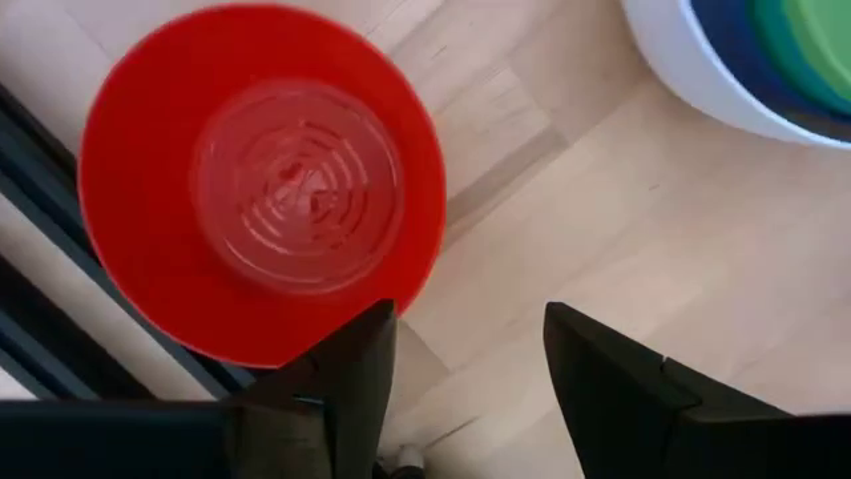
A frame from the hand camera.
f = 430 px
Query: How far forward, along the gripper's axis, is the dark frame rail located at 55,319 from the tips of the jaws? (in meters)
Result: Roughly 0.064 m.
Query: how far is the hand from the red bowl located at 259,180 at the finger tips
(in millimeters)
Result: Roughly 113 mm.
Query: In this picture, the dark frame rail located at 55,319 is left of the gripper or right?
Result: Left.
